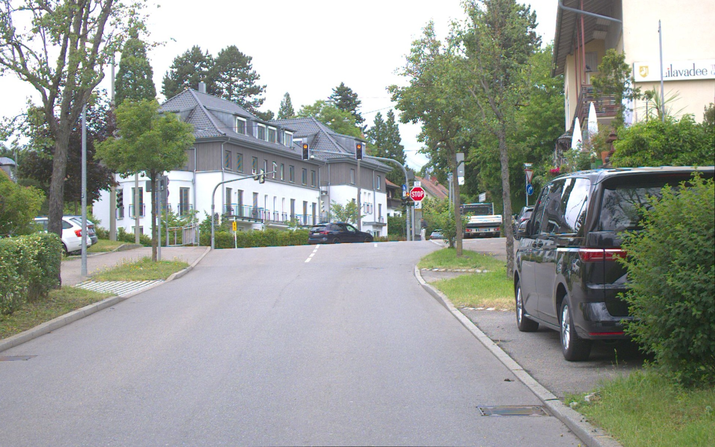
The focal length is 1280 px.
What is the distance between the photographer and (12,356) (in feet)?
47.6

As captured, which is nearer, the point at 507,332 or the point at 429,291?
the point at 507,332

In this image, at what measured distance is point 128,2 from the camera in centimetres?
2299

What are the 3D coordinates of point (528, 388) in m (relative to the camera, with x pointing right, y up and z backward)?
(1.52, -1.47, -11.14)

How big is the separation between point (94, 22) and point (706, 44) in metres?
23.1

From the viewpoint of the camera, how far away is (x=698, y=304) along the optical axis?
882cm

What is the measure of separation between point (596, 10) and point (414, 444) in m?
37.5

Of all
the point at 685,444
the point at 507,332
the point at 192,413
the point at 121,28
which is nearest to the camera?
the point at 685,444

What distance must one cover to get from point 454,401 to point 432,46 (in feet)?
78.4

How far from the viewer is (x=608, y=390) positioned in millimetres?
9777

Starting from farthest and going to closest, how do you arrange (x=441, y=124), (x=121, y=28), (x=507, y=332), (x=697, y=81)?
(x=697, y=81), (x=441, y=124), (x=121, y=28), (x=507, y=332)

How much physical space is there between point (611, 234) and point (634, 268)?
2064 mm

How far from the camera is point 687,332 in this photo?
29.5 feet

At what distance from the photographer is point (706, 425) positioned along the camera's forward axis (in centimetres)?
798

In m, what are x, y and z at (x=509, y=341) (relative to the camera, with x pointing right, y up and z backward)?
(1.82, -1.42, -15.01)

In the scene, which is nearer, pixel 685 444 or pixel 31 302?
pixel 685 444

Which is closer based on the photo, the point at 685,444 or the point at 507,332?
the point at 685,444

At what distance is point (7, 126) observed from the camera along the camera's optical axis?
23.0 m

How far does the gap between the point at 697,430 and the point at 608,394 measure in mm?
1843

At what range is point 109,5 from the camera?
21903 mm

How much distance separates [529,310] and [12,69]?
10.5m

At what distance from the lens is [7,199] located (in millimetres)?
36192

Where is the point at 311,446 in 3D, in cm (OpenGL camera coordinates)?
(-29, -150, -845)
